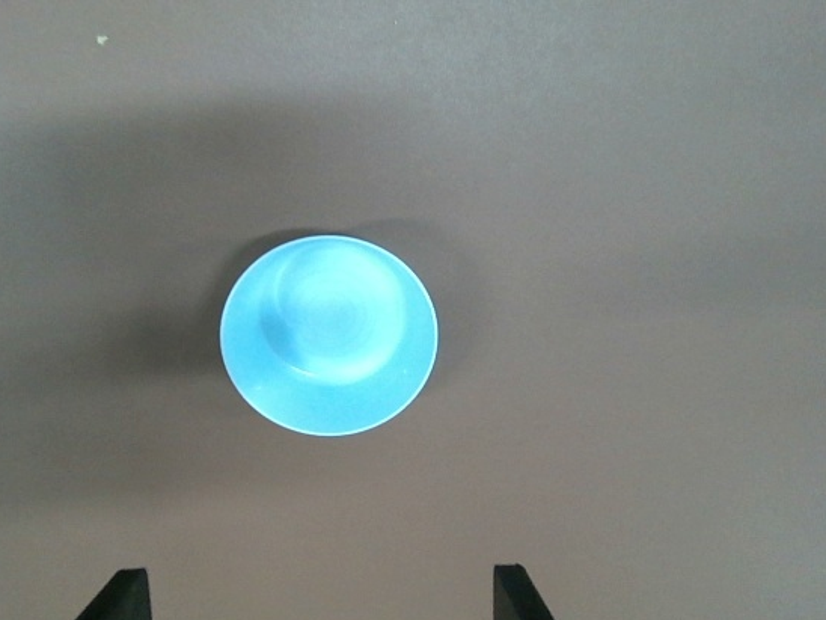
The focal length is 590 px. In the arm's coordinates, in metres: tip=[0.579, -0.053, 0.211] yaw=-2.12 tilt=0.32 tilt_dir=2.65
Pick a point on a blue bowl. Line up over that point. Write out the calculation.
Blue bowl: at (329, 325)
Going straight down, the gripper lands at: (332, 312)
Gap right in the picture ≈ -0.002 m
Gap up in the picture ≈ -0.008 m
Picture right, in the arm's axes = (cos(yaw), sin(yaw)) = (cos(-2.12), sin(-2.12)) = (-0.522, -0.853)
Picture up, in the arm's axes = (-sin(yaw), cos(yaw)) = (0.853, -0.522)
Move = gap right · picture right + gap up · picture up = -0.002 · (-0.522, -0.853) + (-0.008) · (0.853, -0.522) = (-0.006, 0.006) m
Target = tip + move = (0.579, -0.053) + (-0.006, 0.006) = (0.573, -0.047) m
Distance to move = √((-0.006)² + 0.006²) = 0.008 m
Lined up before moving (within 0.02 m)? 0.008 < 0.02, so yes
